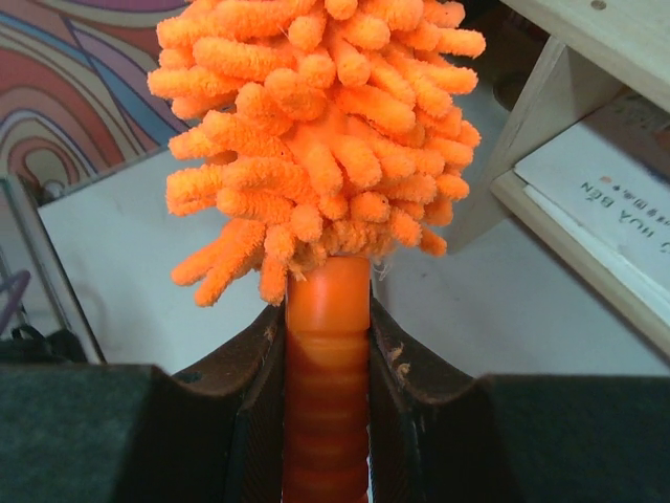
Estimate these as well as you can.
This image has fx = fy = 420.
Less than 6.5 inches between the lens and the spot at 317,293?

yes

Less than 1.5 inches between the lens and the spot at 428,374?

no

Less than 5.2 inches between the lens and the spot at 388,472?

yes

